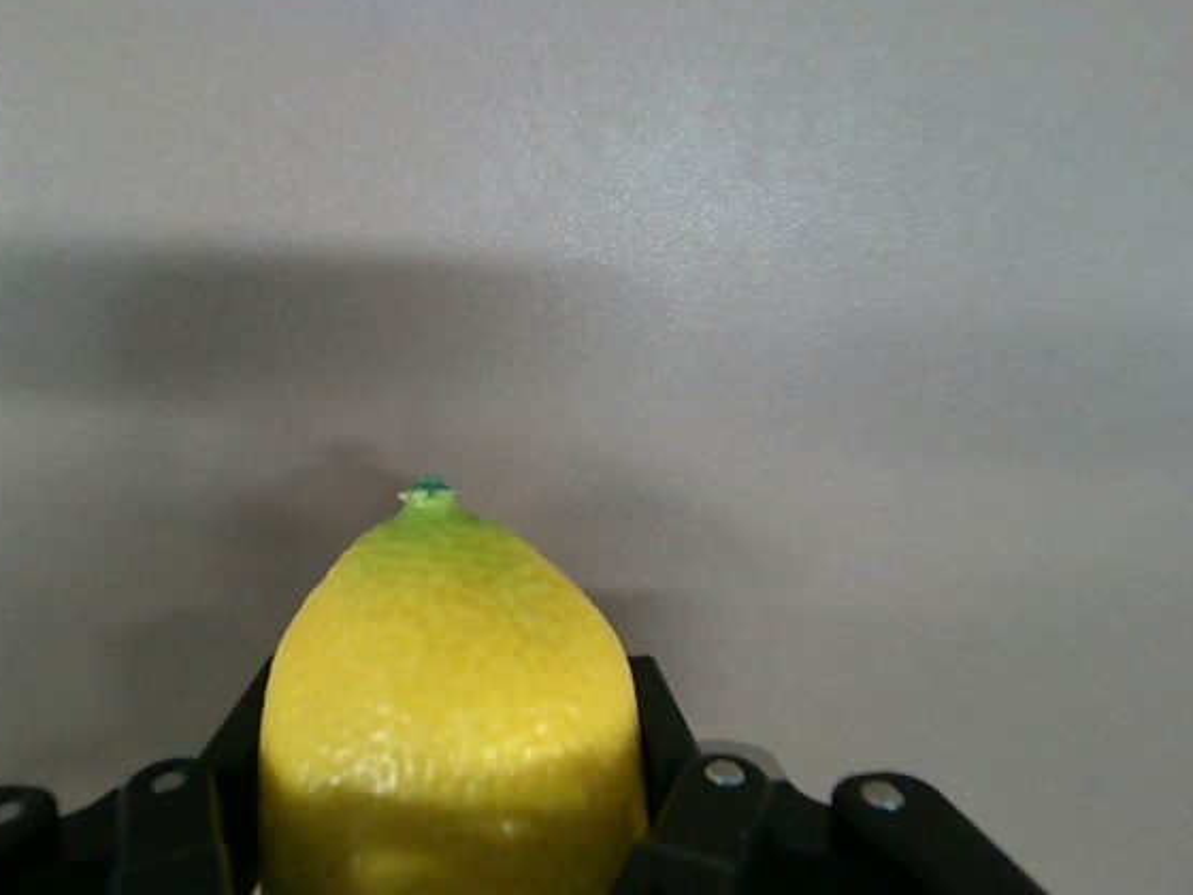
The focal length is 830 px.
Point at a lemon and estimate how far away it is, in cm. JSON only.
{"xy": [454, 744], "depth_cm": 10.3}
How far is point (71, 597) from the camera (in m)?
0.178
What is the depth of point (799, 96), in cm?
17.0
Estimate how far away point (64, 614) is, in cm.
17.9
